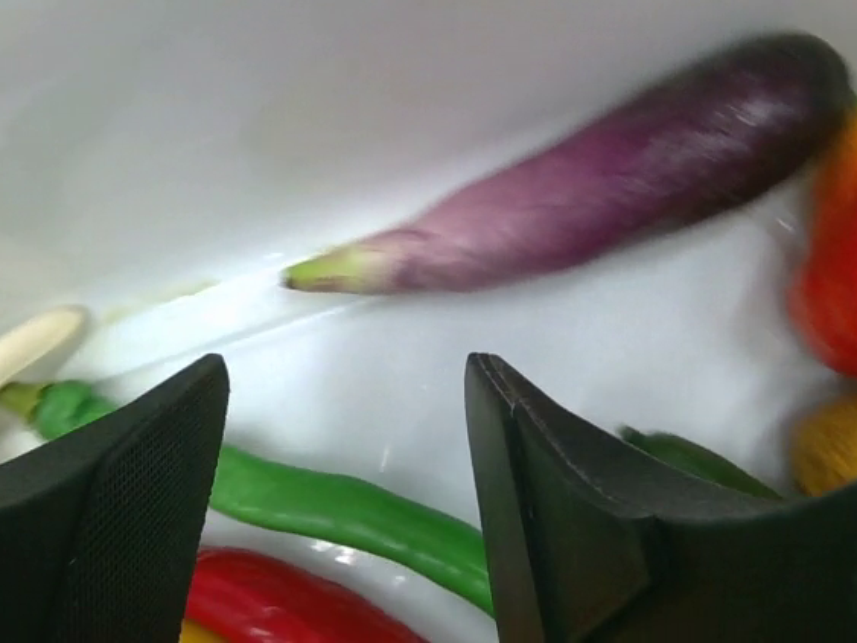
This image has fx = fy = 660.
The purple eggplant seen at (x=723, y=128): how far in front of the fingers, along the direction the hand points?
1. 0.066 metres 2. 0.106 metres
1
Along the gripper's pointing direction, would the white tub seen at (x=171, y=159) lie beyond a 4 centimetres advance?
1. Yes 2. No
1
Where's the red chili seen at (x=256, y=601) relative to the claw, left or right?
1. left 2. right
1
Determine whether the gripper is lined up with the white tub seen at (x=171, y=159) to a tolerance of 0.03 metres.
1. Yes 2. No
2
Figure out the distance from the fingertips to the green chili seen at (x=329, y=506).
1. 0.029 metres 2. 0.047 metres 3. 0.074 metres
3
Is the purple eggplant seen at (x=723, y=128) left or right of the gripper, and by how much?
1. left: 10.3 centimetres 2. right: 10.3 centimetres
2
